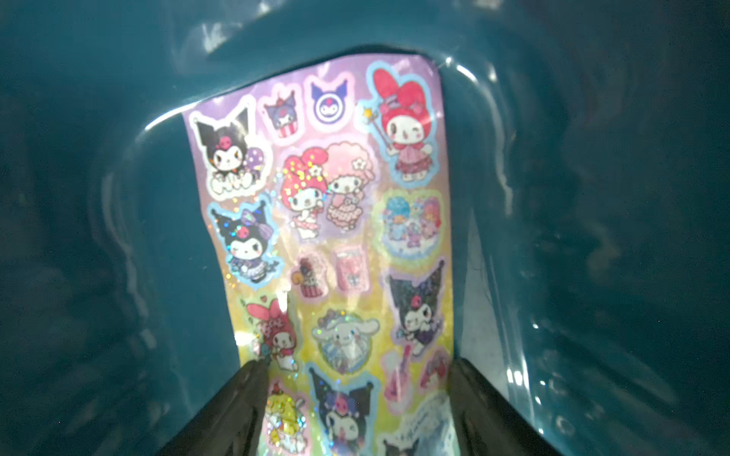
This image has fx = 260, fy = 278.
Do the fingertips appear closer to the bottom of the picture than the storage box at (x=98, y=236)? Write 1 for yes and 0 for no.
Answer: 1
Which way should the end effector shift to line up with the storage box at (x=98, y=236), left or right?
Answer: Left
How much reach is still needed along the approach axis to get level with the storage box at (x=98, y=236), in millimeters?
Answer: 8 mm
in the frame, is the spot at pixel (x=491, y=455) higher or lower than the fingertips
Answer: Lower
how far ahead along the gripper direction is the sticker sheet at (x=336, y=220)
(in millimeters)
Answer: 8 mm
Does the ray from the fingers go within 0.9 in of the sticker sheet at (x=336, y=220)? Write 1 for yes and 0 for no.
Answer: 0
